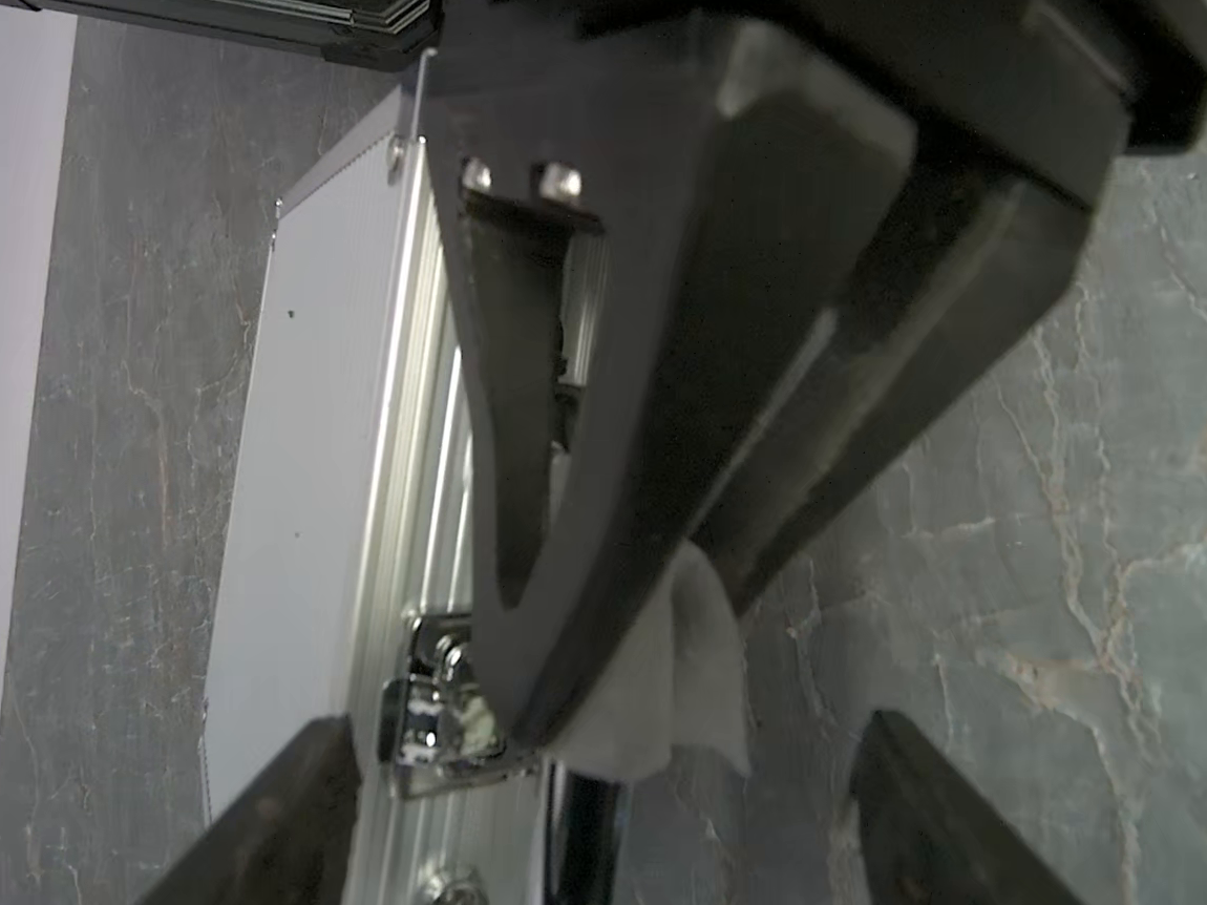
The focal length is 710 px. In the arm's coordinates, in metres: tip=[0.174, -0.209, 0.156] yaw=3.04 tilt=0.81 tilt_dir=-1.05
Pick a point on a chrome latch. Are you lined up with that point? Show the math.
Chrome latch: at (435, 716)
Going straight down, the gripper lands at: (591, 755)
Error right in the picture ~ -0.025 m
Error up in the picture ~ 0.001 m
Picture right, in the arm's axes = (cos(yaw), sin(yaw)) = (cos(3.04), sin(3.04)) = (-0.995, 0.101)
Picture up, in the arm's axes = (-sin(yaw), cos(yaw)) = (-0.101, -0.995)
Move = error right * picture right + error up * picture up = -0.025 * (-0.995, 0.101) + 0.001 * (-0.101, -0.995) = (0.025, -0.004) m
New position = tip + move = (0.174, -0.209) + (0.025, -0.004) = (0.199, -0.213) m
Distance to move = sqrt(0.025**2 + (-0.004)**2) = 0.025 m
Lined up (within 0.02 m)? 0.025 >= 0.02, so no
